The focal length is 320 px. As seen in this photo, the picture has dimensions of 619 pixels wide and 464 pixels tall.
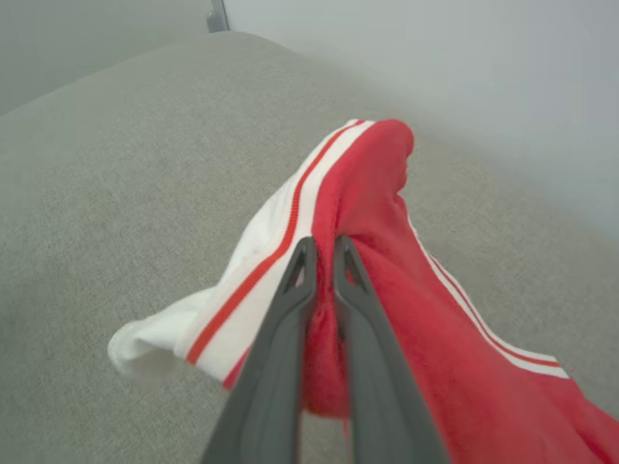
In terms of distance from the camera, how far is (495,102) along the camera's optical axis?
1.440ft

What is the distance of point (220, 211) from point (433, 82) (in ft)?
1.382

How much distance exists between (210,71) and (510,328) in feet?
1.527

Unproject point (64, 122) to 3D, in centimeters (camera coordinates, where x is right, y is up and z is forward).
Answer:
(-30.4, 13.6, 39.0)

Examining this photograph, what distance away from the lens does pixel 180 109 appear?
0.383m

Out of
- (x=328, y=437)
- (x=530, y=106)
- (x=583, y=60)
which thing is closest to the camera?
(x=328, y=437)

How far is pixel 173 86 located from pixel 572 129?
52.5cm

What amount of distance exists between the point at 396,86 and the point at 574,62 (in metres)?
0.276

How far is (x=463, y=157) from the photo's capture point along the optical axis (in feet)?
1.092

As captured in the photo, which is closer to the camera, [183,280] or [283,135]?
[183,280]

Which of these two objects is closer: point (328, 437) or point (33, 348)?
point (328, 437)

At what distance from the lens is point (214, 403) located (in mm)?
201

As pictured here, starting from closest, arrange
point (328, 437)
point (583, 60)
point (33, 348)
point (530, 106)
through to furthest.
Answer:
point (328, 437) → point (33, 348) → point (583, 60) → point (530, 106)

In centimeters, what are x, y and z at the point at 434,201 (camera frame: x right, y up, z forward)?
(11.6, 2.9, 28.8)

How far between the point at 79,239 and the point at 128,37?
0.744 m

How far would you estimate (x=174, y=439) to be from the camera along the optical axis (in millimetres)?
193

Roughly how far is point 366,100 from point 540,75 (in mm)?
222

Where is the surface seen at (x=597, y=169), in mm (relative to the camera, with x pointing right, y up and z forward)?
(373, 82, 380)

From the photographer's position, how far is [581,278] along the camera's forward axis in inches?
9.49

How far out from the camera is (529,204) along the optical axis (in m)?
0.294

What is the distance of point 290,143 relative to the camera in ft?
1.108

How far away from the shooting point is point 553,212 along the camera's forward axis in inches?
11.38

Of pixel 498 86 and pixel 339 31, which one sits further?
pixel 339 31
